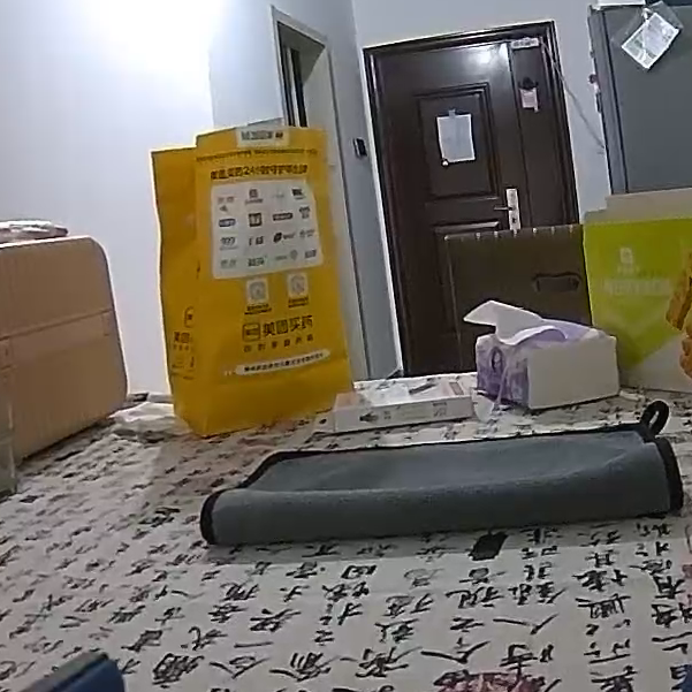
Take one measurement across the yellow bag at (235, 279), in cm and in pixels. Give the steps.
True size ≈ 18.6 cm
Edges: (161, 287), (336, 269)
Size in pixels = √((336 − 161)² + (287 − 269)²) = 176 px
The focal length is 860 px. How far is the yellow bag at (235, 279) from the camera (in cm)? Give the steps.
Depth = focal length × true size / size in pixels = 860 × 18.6 / 176 = 90.9 cm
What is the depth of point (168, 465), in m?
0.755
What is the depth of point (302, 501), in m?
0.509
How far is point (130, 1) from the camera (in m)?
2.881
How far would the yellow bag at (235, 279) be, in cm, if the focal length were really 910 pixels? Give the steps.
Depth = focal length × true size / size in pixels = 910 × 18.6 / 176 = 96.2 cm
